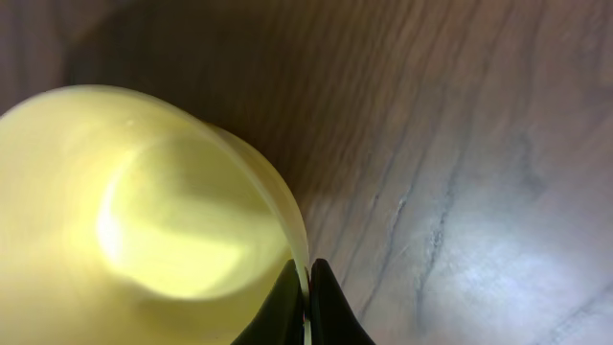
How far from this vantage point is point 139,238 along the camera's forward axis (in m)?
0.139

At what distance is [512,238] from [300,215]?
83 millimetres

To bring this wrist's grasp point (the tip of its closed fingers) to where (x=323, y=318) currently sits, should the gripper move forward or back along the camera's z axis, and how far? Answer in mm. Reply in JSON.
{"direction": "back", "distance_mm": 32}

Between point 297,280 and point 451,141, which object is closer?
point 297,280

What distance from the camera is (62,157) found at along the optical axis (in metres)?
0.119

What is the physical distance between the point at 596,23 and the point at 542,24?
0.015 m

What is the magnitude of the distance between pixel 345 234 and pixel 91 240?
11.1 cm

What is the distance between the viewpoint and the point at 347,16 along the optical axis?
4.38 inches

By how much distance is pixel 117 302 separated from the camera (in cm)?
13.7

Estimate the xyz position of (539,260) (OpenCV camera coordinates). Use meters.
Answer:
(0.091, 0.034, 0.119)

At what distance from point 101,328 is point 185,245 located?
0.157 feet

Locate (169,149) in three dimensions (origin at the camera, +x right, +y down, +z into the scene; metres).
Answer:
(-0.056, -0.009, 0.128)

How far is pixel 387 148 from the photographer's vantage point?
0.120 metres

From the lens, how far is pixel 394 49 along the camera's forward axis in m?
0.111

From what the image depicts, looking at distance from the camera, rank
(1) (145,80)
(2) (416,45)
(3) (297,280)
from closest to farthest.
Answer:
(3) (297,280), (2) (416,45), (1) (145,80)

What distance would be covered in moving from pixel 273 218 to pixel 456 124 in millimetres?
79

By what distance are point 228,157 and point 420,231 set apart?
0.083 metres

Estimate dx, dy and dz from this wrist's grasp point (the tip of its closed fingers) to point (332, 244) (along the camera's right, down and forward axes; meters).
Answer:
(0.013, -0.003, 0.038)

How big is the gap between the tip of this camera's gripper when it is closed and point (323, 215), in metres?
0.040

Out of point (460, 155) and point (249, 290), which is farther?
point (249, 290)

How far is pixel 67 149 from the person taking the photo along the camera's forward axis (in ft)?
0.387

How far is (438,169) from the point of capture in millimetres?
118

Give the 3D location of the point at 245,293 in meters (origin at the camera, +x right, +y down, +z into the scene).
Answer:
(-0.025, 0.054, 0.136)

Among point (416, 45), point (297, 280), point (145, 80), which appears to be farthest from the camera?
point (145, 80)

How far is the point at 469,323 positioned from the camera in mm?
130

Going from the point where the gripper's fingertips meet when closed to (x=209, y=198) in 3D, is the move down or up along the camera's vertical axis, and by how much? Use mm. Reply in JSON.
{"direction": "up", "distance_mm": 23}

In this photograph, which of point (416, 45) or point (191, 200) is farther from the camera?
point (191, 200)
